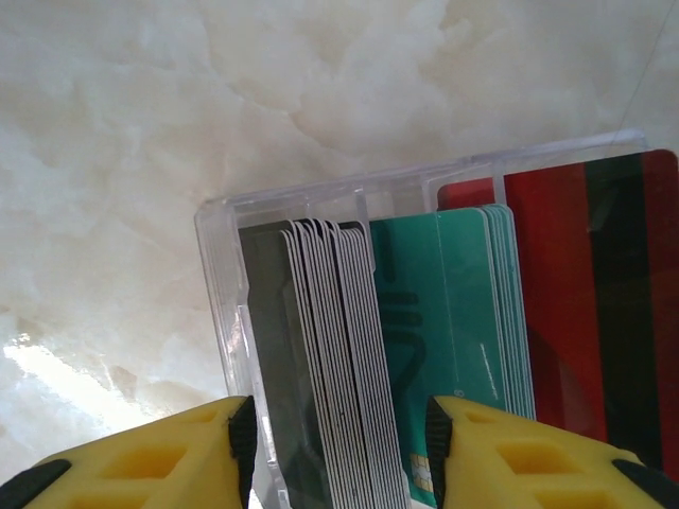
Question: Give the 3D distance separating the spot at [263, 19] and the spot at [625, 181].
[A] 12.4 centimetres
[B] 6.4 centimetres
[C] 23.9 centimetres
Answer: A

Question: Tell me the distance between the spot at [234, 94] and the spot at [325, 265].
[A] 2.9 centimetres
[B] 8.6 centimetres
[C] 5.0 centimetres
Answer: B

Question: Can you estimate how far the spot at [18, 133] is from the spot at [72, 72]?
[A] 1.6 centimetres
[B] 0.9 centimetres
[C] 2.7 centimetres
[D] 4.7 centimetres
Answer: C

Question: depth of the spot at [18, 133]
[A] 14.0 centimetres
[B] 9.2 centimetres
Answer: A

